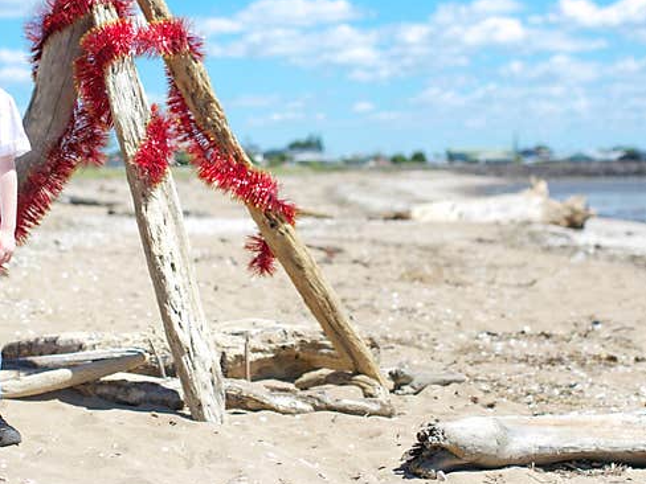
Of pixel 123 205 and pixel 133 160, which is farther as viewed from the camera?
pixel 123 205

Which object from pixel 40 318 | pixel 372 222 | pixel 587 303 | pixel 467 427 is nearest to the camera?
pixel 467 427

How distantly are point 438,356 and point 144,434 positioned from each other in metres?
3.50

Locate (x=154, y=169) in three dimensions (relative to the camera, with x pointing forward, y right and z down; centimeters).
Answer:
(535, -98, -42)

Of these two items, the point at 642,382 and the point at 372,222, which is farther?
the point at 372,222

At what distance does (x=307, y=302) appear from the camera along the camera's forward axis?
6223mm

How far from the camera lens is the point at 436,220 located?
23319mm

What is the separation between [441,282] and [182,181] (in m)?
37.0

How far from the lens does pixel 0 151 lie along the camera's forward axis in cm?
453

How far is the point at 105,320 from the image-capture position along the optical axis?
26.8 feet

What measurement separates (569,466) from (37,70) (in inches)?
151

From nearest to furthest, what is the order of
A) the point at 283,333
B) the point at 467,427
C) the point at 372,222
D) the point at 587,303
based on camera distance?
the point at 467,427 → the point at 283,333 → the point at 587,303 → the point at 372,222

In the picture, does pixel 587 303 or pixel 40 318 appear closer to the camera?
pixel 40 318

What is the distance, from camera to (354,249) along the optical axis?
15.2 meters

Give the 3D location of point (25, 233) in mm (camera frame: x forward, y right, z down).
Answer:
(5525, -1794, -52)

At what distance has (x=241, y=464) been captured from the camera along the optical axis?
15.5 ft

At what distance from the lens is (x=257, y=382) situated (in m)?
6.18

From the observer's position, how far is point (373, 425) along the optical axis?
5843 mm

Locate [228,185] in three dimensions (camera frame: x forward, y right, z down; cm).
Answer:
(568, -58, -35)

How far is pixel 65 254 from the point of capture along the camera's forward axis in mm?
11990

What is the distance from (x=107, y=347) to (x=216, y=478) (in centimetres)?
186

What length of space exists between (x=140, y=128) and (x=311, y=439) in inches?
82.6

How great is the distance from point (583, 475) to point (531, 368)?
2655mm
